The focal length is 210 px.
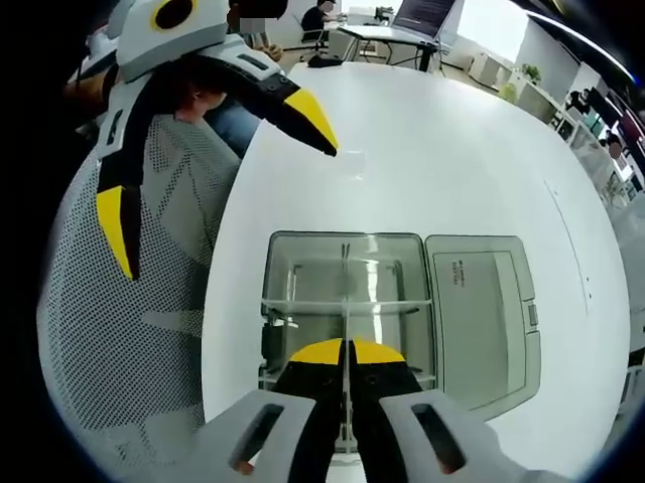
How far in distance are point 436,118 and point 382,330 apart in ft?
1.269

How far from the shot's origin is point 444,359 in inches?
4.99

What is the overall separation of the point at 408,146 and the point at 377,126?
63mm

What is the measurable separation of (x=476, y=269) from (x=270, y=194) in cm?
22.6

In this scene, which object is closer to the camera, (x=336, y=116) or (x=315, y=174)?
(x=315, y=174)

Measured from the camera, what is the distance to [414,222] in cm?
21.8

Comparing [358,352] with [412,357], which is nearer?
[358,352]

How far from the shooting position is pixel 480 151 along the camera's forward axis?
0.290 m

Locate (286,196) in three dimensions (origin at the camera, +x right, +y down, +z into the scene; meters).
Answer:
(-0.058, -0.055, 0.229)

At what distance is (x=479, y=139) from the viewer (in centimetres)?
30.9

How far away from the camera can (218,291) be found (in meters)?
0.180

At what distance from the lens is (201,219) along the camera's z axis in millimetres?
210

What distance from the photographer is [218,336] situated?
161mm

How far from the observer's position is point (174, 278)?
176 millimetres

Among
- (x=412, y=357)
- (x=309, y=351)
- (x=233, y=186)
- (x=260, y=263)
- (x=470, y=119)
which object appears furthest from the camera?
(x=470, y=119)

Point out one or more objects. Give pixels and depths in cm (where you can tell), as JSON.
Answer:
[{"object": "guide fixture", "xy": [302, 242], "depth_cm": 16.4}, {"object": "thin clear divider", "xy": [346, 317]}, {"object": "cross wall", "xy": [302, 304], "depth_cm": 17.0}, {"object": "white mesh chair", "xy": [131, 332]}]

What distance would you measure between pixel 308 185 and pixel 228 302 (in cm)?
15.3

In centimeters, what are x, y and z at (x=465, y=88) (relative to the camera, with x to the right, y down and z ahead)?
(41.4, -52.1, 46.0)
